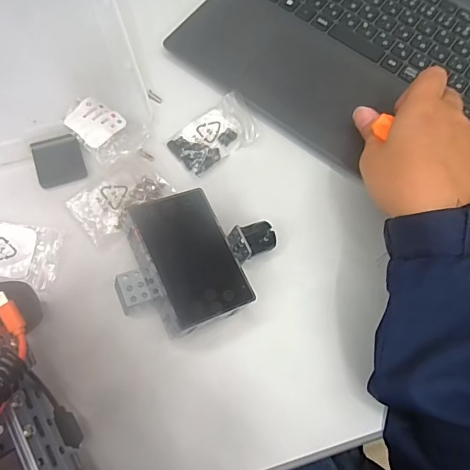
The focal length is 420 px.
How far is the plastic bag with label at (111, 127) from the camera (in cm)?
34.0
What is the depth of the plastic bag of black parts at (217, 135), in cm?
34.5
